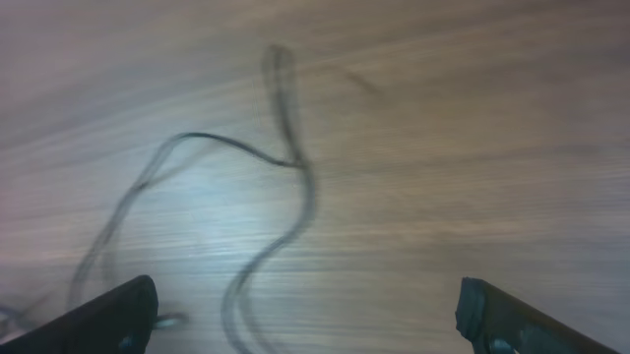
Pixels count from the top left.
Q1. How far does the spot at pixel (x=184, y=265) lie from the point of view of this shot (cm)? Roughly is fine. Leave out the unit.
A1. 27

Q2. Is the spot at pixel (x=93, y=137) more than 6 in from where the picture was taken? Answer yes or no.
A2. yes

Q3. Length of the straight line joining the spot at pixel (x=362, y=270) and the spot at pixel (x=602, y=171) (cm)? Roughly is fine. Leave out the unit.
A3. 16

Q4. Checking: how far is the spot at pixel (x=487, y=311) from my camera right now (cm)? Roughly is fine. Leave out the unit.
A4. 8

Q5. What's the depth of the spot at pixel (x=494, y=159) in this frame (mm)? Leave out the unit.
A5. 212

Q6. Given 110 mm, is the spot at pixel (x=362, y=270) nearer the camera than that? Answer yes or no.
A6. no

